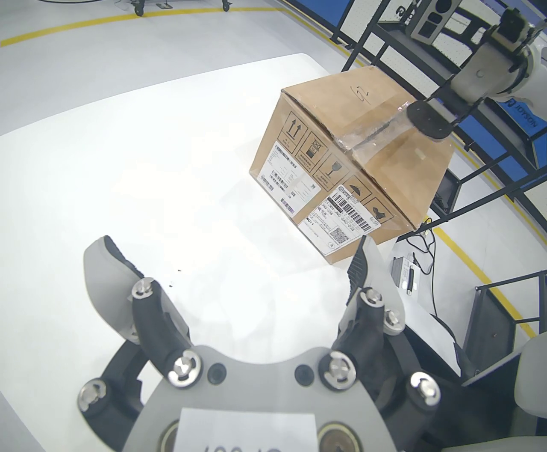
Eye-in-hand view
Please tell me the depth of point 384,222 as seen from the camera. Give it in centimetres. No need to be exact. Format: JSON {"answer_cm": 26}
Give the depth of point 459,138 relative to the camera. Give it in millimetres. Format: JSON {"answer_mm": 2347}
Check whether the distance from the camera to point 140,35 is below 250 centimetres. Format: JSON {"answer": true}
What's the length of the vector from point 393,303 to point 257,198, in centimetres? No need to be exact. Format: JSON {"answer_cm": 31}
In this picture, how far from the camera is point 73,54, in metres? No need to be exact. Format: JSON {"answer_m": 1.21}
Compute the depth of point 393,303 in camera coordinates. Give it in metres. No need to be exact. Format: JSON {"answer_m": 0.09}
